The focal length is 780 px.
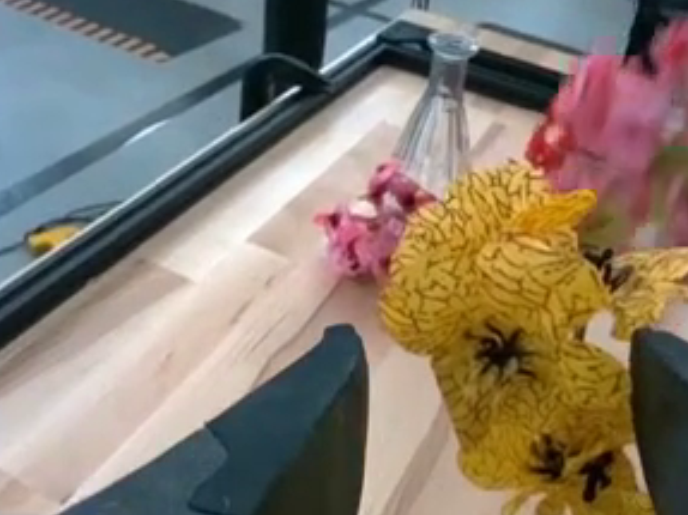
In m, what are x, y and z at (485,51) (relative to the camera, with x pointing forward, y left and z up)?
(0.829, -0.155, 0.225)

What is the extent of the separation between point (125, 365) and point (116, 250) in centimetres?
9.9

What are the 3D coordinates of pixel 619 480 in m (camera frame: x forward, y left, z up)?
(0.121, -0.044, -0.036)

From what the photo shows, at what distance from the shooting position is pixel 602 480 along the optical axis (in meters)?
0.122

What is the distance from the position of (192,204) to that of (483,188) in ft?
1.559

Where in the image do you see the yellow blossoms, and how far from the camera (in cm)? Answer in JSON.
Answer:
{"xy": [497, 300], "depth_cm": 11.6}

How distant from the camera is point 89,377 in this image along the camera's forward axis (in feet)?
1.449

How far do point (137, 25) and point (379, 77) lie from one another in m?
2.448

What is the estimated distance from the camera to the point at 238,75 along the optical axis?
275.4 cm

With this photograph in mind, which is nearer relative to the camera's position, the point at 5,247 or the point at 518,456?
the point at 518,456

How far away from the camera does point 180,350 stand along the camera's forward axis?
0.464m

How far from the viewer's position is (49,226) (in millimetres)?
1976

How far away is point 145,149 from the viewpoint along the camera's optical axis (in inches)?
90.61

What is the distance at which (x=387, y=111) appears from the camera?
0.724 m

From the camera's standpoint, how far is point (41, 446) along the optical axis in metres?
0.404

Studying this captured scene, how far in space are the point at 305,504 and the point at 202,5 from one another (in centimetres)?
335.4

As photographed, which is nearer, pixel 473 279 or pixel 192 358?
pixel 473 279
